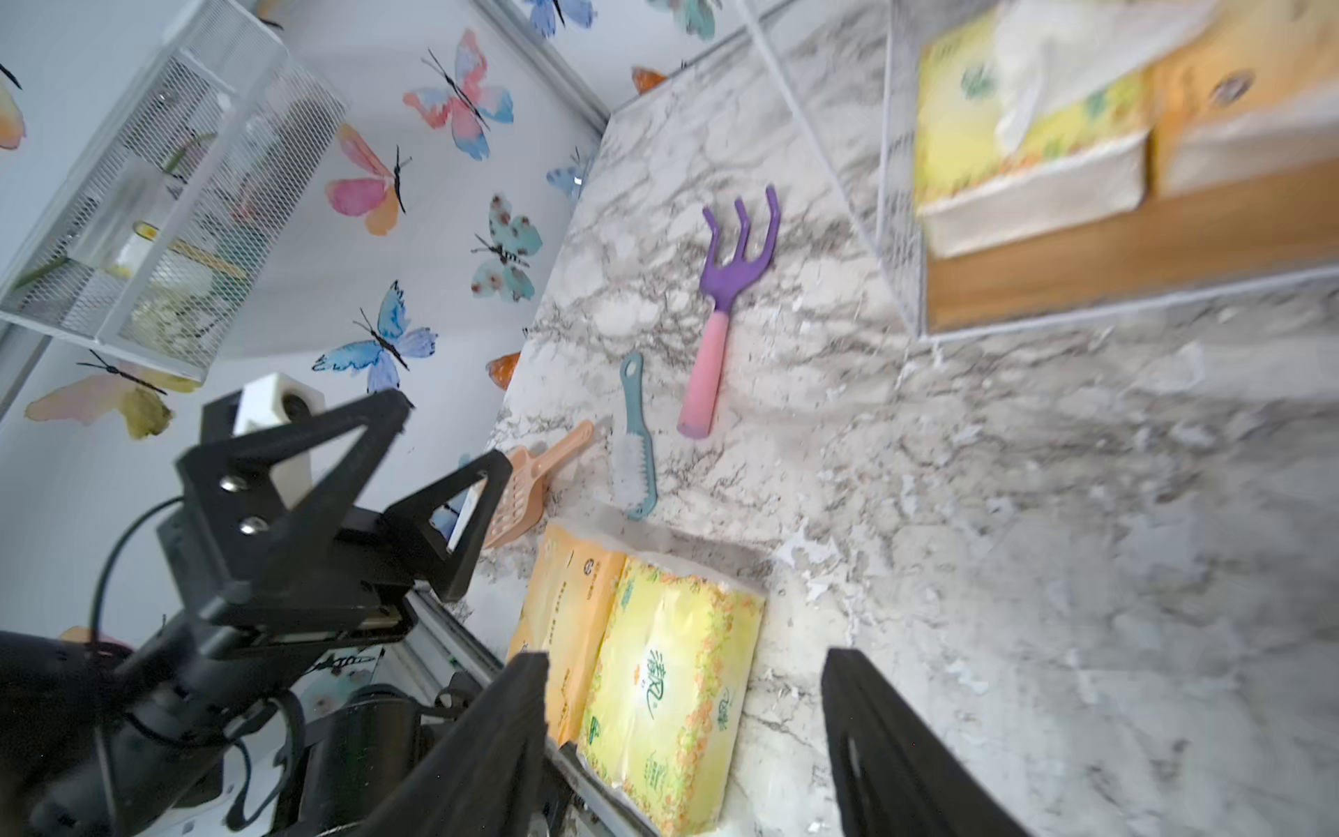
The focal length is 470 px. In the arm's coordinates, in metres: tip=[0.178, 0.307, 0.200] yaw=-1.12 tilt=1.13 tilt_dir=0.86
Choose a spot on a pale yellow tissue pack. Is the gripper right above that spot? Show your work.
Pale yellow tissue pack: pixel (685, 617)
Spot straight below the gripper: (934, 695)
Error right in the image ≈ -0.110 m
Error up in the image ≈ 0.036 m
Image right, in the arm's axes = (cos(yaw), sin(yaw)) = (cos(-1.12), sin(-1.12)) = (0.436, -0.900)
Image up, in the arm's axes = (-sin(yaw), cos(yaw)) = (0.900, 0.436)
Move = error right * image right + error up * image up = -0.110 * (0.436, -0.900) + 0.036 * (0.900, 0.436) = (-0.016, 0.115) m
Goal = tip + move = (0.178, 0.307) + (-0.016, 0.115) = (0.162, 0.422) m
Length of the move = sqrt((-0.016)^2 + 0.115^2) = 0.116 m
Lined up (within 0.02 m)? 0.116 >= 0.02, so no
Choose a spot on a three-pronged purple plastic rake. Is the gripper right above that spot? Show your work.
Three-pronged purple plastic rake: pixel (732, 277)
Spot straight below the gripper: (934, 695)
Error right in the image ≈ -0.085 m
Error up in the image ≈ 0.297 m
Image right, in the arm's axes = (cos(yaw), sin(yaw)) = (cos(-1.12), sin(-1.12)) = (0.436, -0.900)
Image up, in the arm's axes = (-sin(yaw), cos(yaw)) = (0.900, 0.436)
Move = error right * image right + error up * image up = -0.085 * (0.436, -0.900) + 0.297 * (0.900, 0.436) = (0.230, 0.206) m
Goal = tip + move = (0.178, 0.307) + (0.230, 0.206) = (0.408, 0.513) m
Length of the move = sqrt(0.230^2 + 0.206^2) = 0.309 m
Lined up (within 0.02 m)? 0.309 >= 0.02, so no
